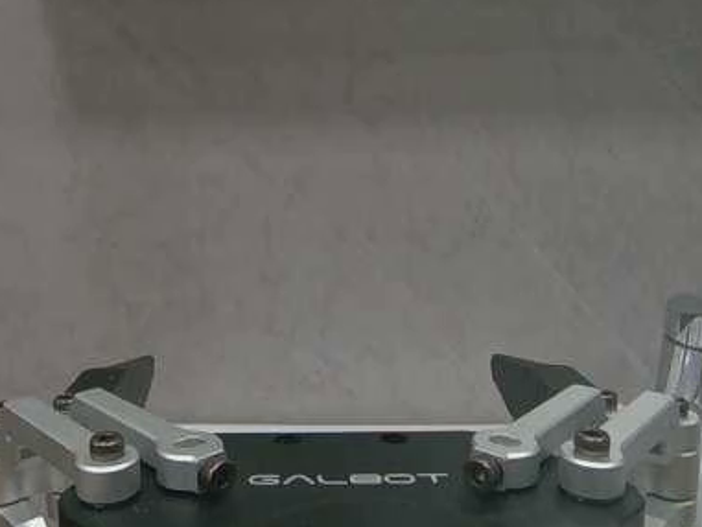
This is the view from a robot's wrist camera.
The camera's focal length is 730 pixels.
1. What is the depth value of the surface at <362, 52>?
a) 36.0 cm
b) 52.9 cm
b) 52.9 cm
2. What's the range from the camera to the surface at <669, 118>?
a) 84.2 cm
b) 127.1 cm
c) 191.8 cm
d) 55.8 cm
d) 55.8 cm
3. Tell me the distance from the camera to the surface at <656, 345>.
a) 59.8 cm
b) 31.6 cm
a) 59.8 cm
